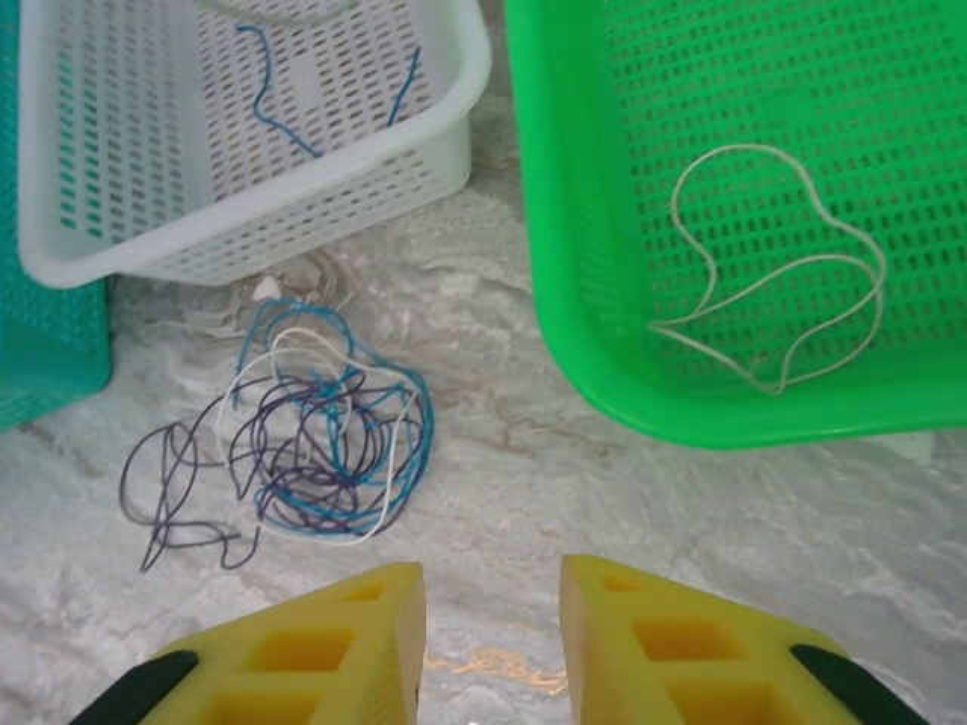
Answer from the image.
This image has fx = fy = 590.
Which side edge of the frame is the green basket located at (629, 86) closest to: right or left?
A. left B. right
B
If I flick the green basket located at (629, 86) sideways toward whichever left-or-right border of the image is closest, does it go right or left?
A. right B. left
A
